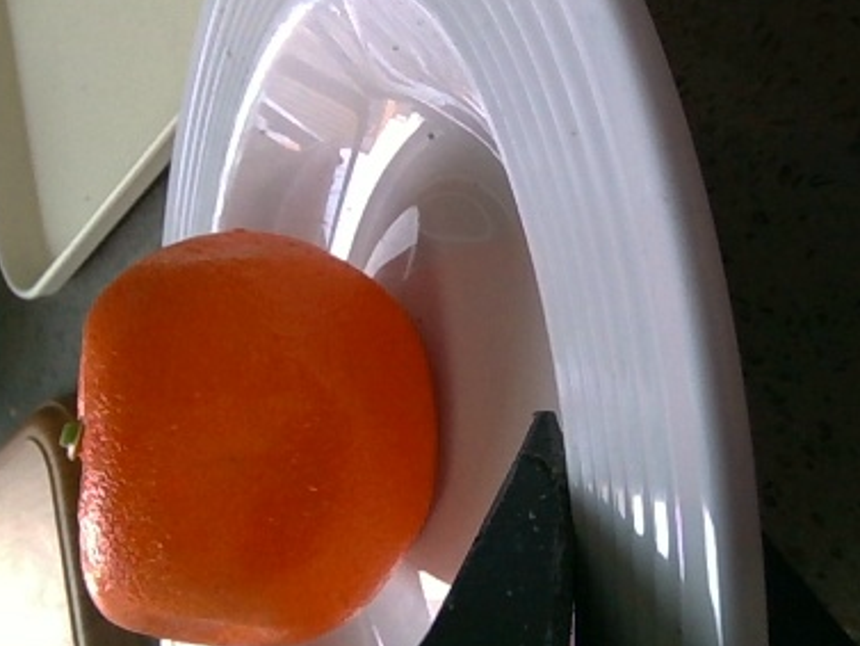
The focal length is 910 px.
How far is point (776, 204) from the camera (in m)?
0.138
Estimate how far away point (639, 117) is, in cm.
6.7
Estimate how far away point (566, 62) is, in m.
0.077
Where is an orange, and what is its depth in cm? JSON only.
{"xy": [254, 439], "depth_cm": 14.1}
